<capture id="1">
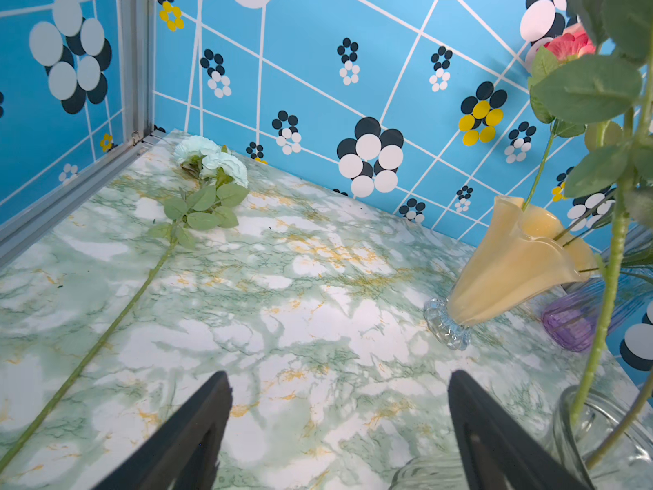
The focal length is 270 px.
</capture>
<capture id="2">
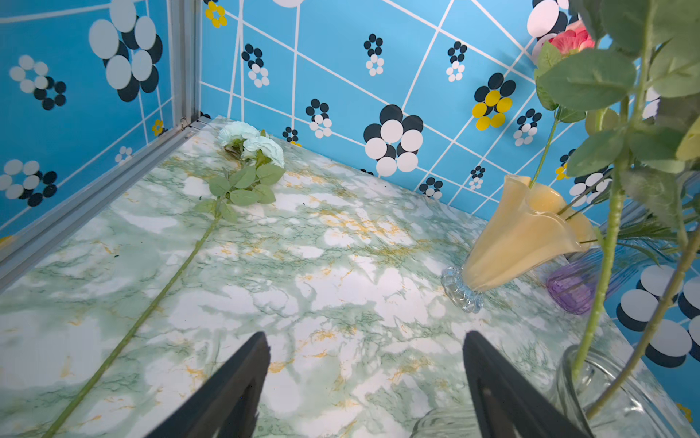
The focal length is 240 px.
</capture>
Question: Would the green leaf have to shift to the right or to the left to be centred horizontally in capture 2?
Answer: left

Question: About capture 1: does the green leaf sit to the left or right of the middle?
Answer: right

